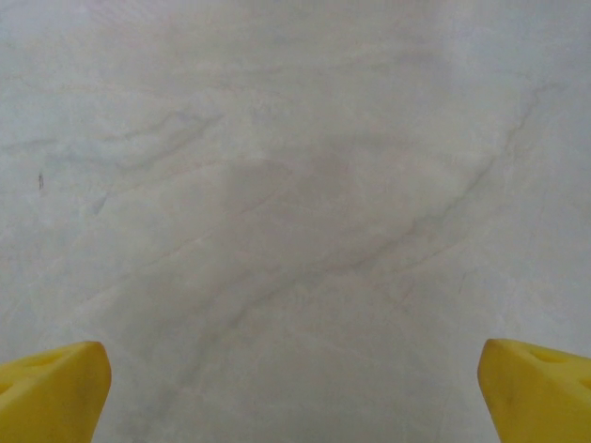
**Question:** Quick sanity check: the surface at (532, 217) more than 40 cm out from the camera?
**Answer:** No

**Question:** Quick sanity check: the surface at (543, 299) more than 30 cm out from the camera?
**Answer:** No

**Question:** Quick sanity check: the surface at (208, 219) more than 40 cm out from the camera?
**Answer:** No

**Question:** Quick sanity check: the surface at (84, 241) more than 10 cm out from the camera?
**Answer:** Yes

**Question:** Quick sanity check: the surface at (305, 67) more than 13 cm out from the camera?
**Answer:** Yes

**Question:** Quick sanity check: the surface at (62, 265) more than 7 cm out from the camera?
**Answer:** Yes

